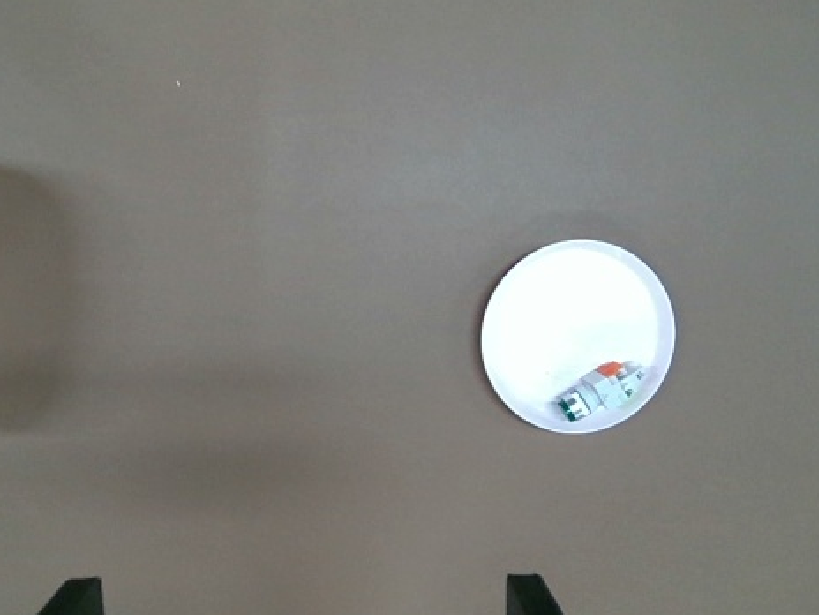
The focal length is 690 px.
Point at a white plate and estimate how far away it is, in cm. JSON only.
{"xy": [579, 306], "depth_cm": 65.2}
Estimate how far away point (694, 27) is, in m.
0.627
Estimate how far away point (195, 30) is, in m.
0.628
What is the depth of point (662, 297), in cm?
64.5
